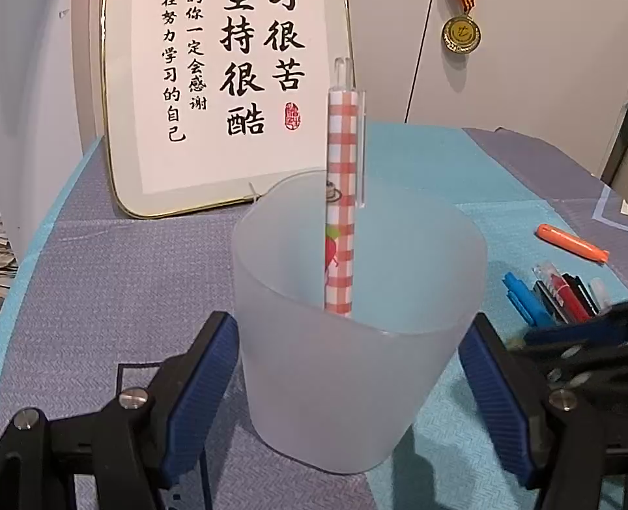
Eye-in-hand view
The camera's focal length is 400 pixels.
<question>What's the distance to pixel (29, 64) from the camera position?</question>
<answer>Relative to the camera, pixel (29, 64) sits at a depth of 43.6 cm.</answer>
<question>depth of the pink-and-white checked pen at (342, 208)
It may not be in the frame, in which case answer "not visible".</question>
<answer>The pink-and-white checked pen at (342, 208) sits 11.2 cm from the camera.</answer>
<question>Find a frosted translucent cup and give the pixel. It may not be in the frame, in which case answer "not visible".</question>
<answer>(357, 346)</answer>
